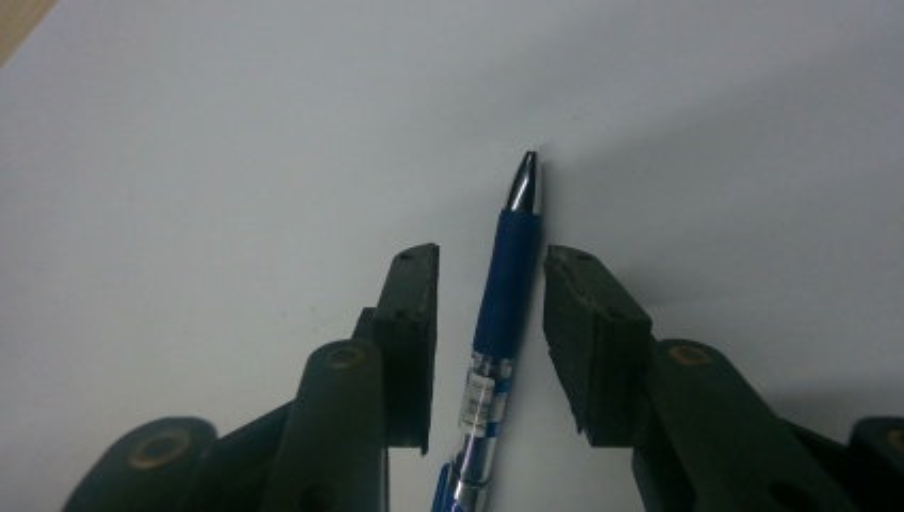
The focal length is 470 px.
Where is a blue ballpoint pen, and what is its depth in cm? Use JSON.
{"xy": [497, 321], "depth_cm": 12.0}
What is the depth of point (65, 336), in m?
0.25
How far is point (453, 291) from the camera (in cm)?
13.6
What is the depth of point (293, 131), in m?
0.17
